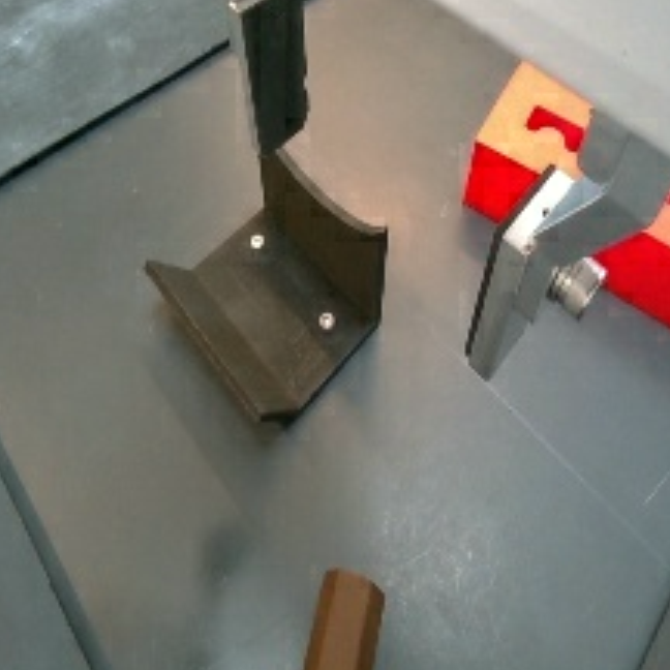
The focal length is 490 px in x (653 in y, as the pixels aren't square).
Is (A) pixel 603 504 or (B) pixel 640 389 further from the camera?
(B) pixel 640 389

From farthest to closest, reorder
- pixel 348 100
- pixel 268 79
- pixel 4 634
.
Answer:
pixel 348 100, pixel 4 634, pixel 268 79

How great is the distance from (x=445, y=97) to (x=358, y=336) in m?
0.23

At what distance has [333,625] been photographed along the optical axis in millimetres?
236

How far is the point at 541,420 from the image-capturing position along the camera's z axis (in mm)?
310

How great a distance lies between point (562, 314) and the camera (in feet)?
1.13

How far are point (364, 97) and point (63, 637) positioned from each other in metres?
0.38

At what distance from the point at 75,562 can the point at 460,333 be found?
26.2cm

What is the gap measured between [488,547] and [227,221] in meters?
0.26

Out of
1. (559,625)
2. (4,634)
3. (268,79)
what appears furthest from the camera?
(559,625)

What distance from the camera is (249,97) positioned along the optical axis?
0.16 meters

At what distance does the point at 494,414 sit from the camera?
0.31 metres

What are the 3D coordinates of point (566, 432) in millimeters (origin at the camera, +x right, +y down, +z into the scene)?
(149, 47, 306)

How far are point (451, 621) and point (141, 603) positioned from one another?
16.9 centimetres

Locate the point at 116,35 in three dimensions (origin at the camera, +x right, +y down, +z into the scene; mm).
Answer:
(-197, -203, 434)

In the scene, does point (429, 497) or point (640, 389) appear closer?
point (429, 497)

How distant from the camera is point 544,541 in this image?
278 millimetres

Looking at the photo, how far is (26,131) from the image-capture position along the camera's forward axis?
40.7 centimetres

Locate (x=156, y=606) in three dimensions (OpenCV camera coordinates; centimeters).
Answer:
(-9.7, 11.1, 26.9)

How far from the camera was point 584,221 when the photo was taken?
0.300 feet

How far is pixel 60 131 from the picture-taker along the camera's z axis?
0.42m

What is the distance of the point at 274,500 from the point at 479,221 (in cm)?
22.8

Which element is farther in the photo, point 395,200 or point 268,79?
point 395,200
